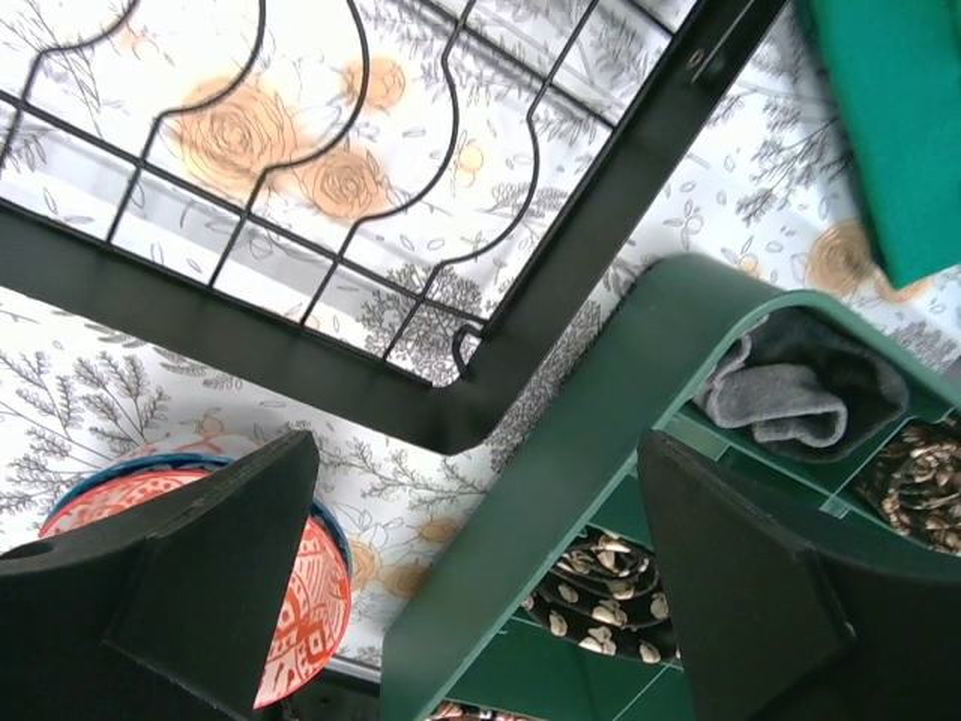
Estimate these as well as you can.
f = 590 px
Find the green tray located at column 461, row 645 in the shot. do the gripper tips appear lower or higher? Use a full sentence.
In the shot, the gripper tips appear higher than the green tray located at column 461, row 645.
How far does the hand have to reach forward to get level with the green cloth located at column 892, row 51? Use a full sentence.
In the gripper's forward direction, the gap from the tips to the green cloth located at column 892, row 51 measures 0.144 m.
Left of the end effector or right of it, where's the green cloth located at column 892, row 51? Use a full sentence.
The green cloth located at column 892, row 51 is positioned to the gripper's right.
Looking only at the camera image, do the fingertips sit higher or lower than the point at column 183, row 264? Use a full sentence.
The fingertips are lower in the camera image.
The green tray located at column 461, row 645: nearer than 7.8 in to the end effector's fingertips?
yep
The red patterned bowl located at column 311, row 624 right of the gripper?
nope
